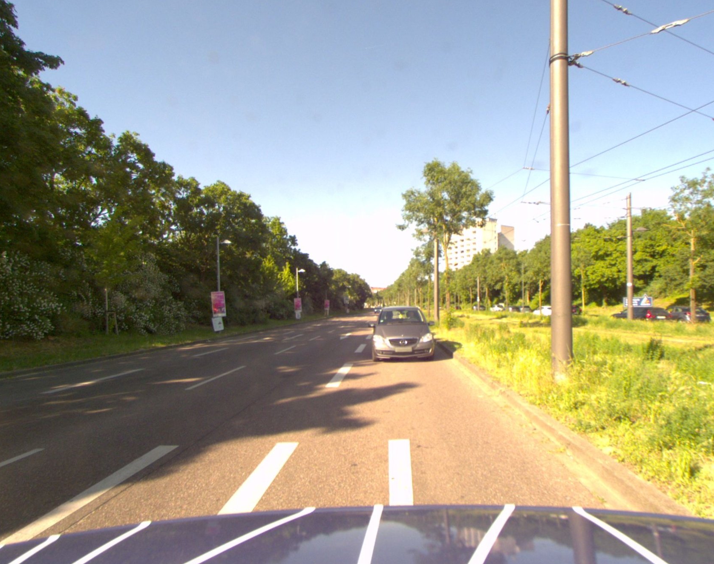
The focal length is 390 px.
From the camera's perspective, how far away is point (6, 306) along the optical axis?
49.3 feet

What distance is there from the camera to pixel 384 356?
10.4 meters

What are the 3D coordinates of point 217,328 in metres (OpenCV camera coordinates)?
(-8.84, 3.06, 25.29)

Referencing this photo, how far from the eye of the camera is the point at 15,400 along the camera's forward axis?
8342mm

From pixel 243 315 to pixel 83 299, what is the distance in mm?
14371

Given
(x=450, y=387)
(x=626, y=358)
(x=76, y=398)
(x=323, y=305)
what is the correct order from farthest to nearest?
(x=323, y=305)
(x=626, y=358)
(x=76, y=398)
(x=450, y=387)

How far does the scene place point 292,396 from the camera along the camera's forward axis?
7581mm

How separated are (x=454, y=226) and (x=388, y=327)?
8329 millimetres

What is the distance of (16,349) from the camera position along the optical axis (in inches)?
587

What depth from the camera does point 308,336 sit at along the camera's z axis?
23.7 metres

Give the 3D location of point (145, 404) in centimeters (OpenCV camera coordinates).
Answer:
(-400, 235, 750)

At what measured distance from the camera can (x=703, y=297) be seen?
3701cm

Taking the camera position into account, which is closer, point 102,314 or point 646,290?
point 102,314

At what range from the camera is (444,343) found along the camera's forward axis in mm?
15073

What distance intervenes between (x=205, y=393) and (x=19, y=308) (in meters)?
11.7

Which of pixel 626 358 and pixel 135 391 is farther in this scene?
pixel 626 358

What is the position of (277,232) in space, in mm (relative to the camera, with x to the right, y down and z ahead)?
(-10830, -6626, 55290)

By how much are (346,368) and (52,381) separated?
7.86 meters

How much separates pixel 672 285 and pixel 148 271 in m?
44.1

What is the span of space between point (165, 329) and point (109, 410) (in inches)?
652

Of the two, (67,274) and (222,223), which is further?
(222,223)

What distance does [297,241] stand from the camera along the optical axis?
61.1 metres

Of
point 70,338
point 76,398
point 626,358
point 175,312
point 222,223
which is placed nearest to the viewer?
point 76,398
